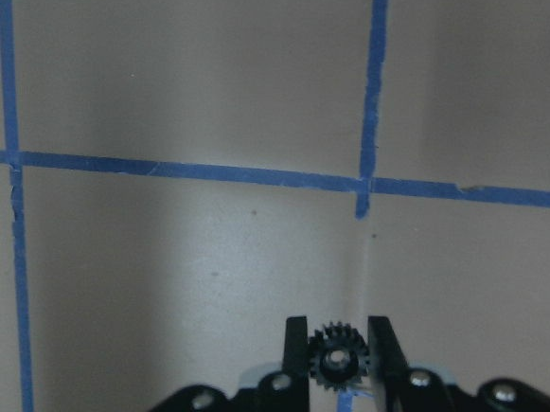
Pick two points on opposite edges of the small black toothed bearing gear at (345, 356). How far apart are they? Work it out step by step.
True size ~ 1.8 cm
Edge pixels: (310, 356), (368, 356)
Size in pixels = 368 - 310 = 58 px
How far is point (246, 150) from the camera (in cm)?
28.3
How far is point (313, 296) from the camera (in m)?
0.29
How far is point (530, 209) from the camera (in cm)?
26.6
